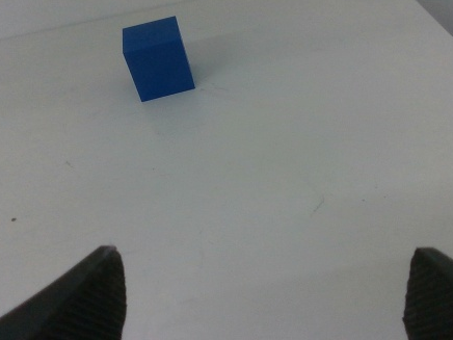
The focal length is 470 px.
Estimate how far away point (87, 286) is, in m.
0.09
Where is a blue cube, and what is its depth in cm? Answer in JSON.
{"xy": [157, 58], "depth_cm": 41.1}
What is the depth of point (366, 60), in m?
0.42
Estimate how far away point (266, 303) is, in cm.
25.0
